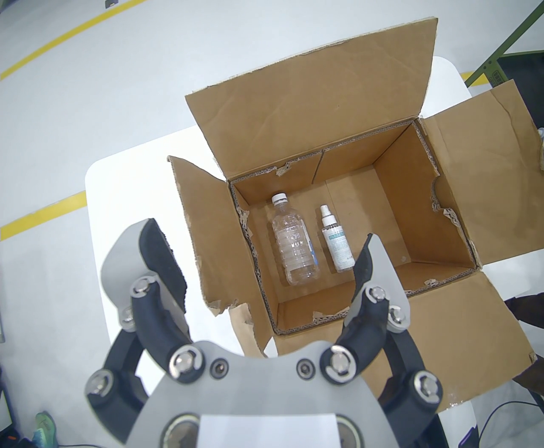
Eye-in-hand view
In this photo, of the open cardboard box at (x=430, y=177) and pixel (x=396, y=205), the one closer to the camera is the open cardboard box at (x=430, y=177).
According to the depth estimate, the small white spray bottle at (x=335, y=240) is 0.396 meters from the camera.
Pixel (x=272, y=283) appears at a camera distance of 0.415 meters.
